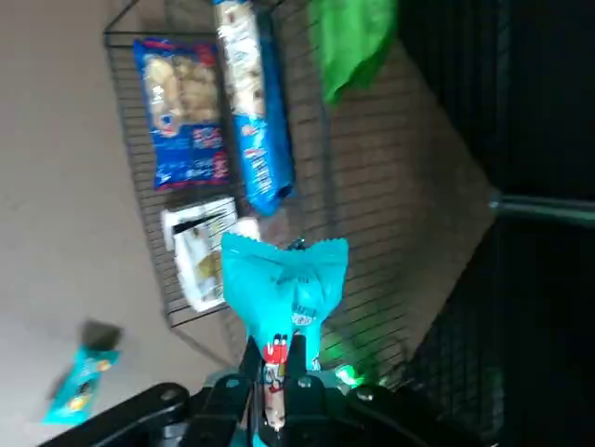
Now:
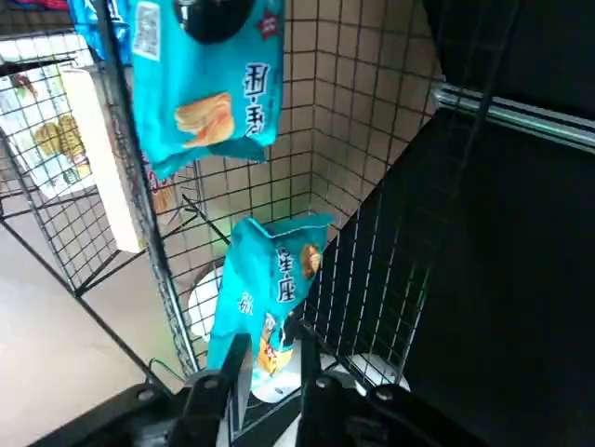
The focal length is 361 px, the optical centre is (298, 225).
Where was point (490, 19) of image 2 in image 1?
[523, 143]
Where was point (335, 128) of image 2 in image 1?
[406, 244]
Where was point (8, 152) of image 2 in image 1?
[177, 279]
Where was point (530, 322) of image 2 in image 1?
out of view
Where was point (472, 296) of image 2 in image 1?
[583, 398]
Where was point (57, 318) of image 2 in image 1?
hidden
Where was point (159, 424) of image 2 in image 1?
on the gripper
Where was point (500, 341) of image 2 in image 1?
out of view
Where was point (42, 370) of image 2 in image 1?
out of view
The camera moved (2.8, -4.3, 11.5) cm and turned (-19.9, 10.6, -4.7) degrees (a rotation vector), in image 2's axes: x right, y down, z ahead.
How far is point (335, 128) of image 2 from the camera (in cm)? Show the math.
In image 1: (406, 244)
Lens distortion: small
Corrected for the turn = (406, 244) rotated by (19.9, -10.6, 4.7) degrees = (342, 123)
Disparity in x = 342 − 335 = 7 px, too small to triangulate
Depth ≈ 69.4 cm
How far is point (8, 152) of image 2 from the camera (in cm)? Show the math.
In image 1: (177, 279)
Lens distortion: small
Corrected for the turn = (177, 279) rotated by (19.9, -10.6, 4.7) degrees = (95, 137)
Disparity in x = 95 − 8 = 87 px
Pixels from centre = 95 − 298 = -203 px
Depth = (focal length × move right − pixels from centre × move ahead) / disparity = (361 × 2.8 − (-203) × 11.5) / 87 = (1010.8 − (-2334.5)) / 87 = 3345.3 / 87 = 38.5 cm
